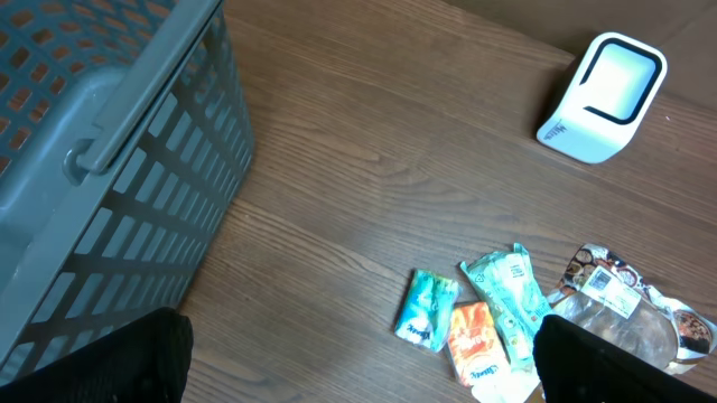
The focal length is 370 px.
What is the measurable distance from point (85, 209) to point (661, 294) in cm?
52.3

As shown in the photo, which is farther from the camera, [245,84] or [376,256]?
[245,84]

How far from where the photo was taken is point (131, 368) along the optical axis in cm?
7.5

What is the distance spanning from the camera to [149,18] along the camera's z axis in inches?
12.87

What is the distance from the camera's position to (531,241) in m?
0.438

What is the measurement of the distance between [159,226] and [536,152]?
431mm

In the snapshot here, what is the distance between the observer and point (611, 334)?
1.255ft

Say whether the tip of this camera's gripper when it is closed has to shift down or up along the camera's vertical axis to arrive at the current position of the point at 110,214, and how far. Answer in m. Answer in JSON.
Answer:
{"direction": "up", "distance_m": 0.027}

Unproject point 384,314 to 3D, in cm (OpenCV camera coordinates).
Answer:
(2.8, 12.5, 41.0)

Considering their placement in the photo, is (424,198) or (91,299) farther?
(424,198)

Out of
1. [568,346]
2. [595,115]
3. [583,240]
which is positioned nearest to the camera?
[568,346]

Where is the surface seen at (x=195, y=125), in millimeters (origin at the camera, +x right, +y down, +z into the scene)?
(-111, -52, 245)

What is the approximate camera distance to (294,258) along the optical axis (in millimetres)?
420

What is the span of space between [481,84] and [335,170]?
229 millimetres

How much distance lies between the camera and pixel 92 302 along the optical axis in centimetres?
21.2

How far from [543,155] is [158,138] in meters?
0.437

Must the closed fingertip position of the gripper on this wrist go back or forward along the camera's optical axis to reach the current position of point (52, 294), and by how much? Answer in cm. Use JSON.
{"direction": "forward", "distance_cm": 9.1}

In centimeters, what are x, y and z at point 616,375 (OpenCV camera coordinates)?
(4.8, 3.3, 6.8)

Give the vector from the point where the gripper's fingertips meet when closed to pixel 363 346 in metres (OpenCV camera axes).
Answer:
(0.005, 0.125, 0.306)

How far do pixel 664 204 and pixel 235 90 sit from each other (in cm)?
52.2

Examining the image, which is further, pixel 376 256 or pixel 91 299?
pixel 376 256

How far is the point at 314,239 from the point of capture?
16.79 inches

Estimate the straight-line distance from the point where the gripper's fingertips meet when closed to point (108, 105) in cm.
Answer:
14.8

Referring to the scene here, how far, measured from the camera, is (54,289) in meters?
0.185

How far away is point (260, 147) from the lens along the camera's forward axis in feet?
1.477

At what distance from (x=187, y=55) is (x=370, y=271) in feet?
1.000

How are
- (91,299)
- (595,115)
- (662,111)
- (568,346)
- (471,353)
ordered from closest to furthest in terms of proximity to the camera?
1. (568,346)
2. (91,299)
3. (471,353)
4. (595,115)
5. (662,111)
